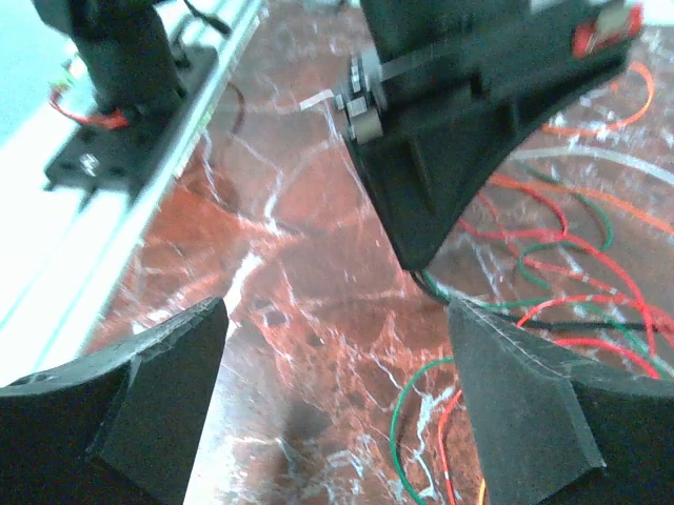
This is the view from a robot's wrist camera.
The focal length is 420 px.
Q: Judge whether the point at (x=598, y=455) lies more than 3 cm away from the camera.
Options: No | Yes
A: Yes
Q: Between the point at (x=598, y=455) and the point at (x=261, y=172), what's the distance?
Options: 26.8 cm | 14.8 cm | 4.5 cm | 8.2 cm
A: 26.8 cm
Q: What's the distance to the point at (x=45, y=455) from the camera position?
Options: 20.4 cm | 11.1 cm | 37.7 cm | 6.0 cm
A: 6.0 cm
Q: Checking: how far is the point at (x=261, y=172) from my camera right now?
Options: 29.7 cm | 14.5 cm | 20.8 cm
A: 29.7 cm
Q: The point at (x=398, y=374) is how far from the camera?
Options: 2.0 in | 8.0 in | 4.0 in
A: 8.0 in
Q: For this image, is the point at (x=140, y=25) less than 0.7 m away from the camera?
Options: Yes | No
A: Yes
